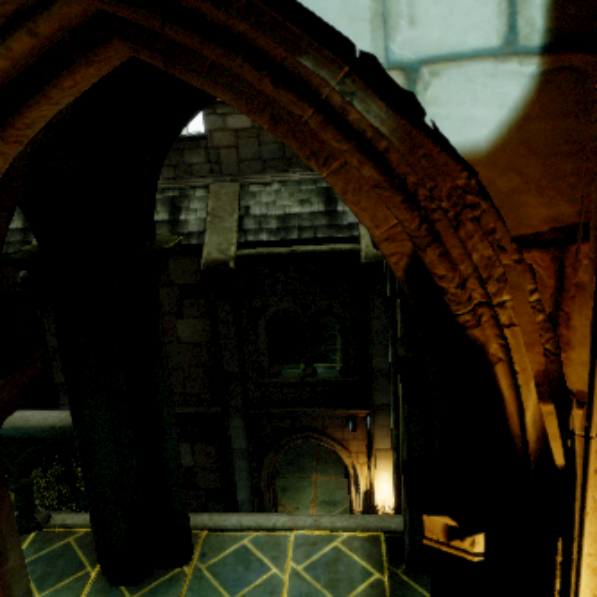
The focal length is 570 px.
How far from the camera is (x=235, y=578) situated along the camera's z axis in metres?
5.67

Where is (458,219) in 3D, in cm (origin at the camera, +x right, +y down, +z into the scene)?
(42, -22, 154)

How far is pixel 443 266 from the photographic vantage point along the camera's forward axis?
1.60m

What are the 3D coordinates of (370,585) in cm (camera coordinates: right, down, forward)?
(65, 263, 551)

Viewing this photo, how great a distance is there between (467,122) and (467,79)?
0.33 feet

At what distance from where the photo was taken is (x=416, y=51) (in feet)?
4.49

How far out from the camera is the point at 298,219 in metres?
14.1

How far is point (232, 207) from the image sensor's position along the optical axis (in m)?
14.4

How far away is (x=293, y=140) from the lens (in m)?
1.68

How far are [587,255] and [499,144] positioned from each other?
0.37 m

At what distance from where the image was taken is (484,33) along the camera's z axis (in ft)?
4.37

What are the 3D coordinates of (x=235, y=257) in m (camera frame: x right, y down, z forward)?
(-1.53, -1.04, 13.68)

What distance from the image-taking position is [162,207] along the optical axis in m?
14.6

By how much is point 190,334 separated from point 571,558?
13.6 metres

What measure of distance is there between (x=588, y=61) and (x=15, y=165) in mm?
2213

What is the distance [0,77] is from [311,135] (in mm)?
945

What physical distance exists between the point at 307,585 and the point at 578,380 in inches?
185

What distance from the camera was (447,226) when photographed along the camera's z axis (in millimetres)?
1588
